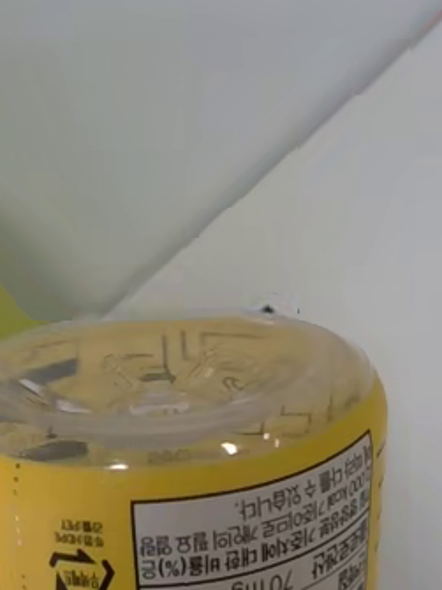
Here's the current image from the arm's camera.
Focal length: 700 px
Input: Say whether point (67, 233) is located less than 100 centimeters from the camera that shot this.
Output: yes
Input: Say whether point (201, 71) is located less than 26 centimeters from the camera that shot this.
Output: no
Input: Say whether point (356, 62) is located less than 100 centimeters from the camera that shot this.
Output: yes
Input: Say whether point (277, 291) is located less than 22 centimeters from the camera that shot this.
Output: no
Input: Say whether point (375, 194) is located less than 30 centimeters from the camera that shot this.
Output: no
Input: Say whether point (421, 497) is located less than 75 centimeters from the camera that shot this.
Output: yes
